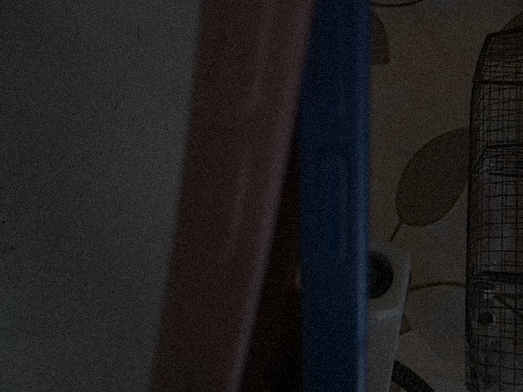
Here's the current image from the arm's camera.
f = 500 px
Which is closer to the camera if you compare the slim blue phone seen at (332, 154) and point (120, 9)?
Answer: The slim blue phone seen at (332, 154).
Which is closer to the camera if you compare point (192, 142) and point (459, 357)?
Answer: Point (192, 142).
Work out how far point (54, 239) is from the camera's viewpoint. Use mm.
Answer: About 354 mm.
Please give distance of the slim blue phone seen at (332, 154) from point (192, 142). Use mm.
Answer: About 15 mm.
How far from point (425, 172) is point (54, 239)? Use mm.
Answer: About 461 mm.
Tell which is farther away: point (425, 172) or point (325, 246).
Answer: Point (425, 172).
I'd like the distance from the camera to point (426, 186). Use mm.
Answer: About 637 mm.
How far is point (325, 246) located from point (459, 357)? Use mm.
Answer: About 610 mm.
